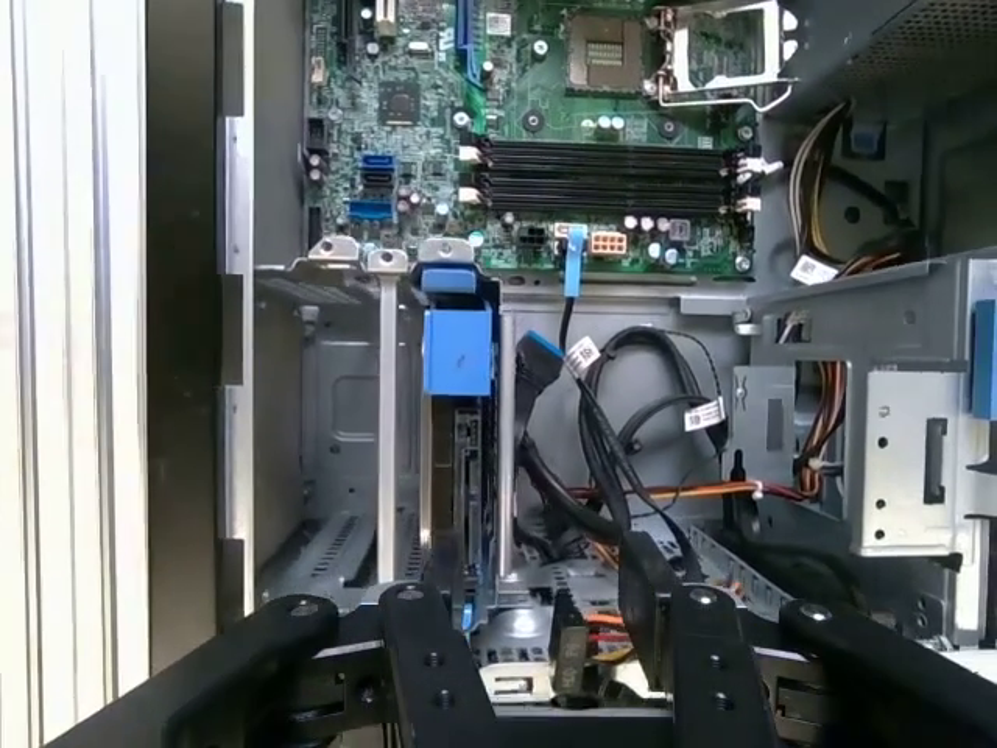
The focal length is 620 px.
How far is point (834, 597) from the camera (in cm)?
23.9
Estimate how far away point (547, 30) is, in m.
0.329
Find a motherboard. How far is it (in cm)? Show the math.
Pixel: (503, 125)
Opposite edges: (305, 128), (755, 144)
Apparent span = √((755 - 305)² + (144 - 128)²) = 450 px
True span ≈ 24.5 cm
Distance = focal length · true span / apparent span = 620 · 24.5 / 450 = 33.8 cm
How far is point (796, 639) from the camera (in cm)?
10.6
